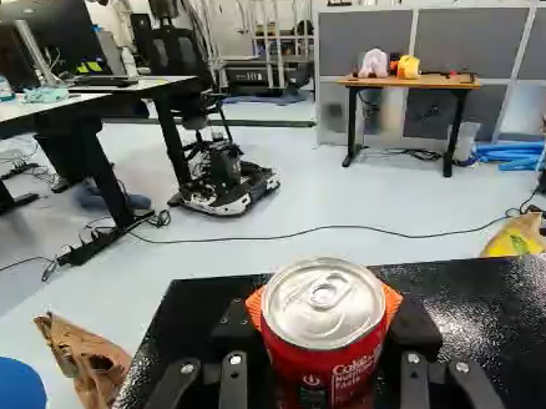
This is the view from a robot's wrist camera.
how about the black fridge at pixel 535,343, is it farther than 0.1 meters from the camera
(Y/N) Y
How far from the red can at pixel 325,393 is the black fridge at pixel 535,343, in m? 0.2 meters
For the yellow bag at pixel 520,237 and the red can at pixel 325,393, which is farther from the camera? the yellow bag
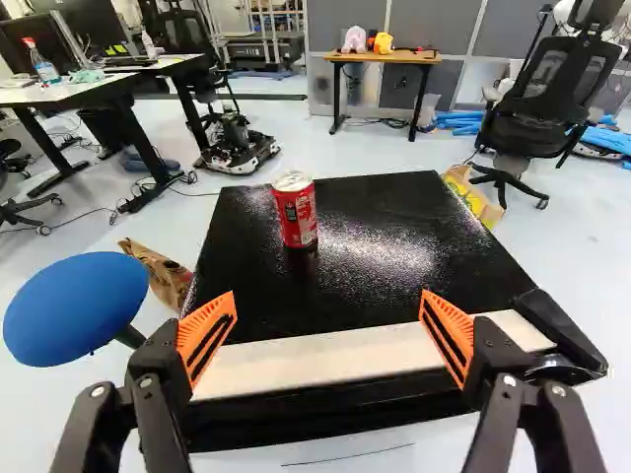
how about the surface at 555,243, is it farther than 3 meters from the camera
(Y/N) N
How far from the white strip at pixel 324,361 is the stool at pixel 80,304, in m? 0.6 meters
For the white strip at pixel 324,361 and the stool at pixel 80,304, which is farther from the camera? the stool
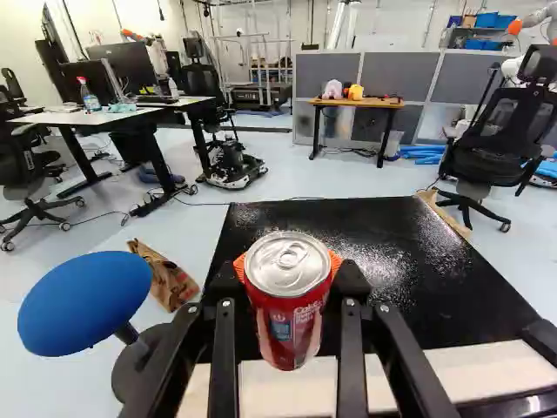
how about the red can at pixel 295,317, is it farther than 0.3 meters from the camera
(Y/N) N
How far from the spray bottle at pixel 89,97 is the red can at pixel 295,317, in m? 2.2 meters
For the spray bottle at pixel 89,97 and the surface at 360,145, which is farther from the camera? the surface at 360,145
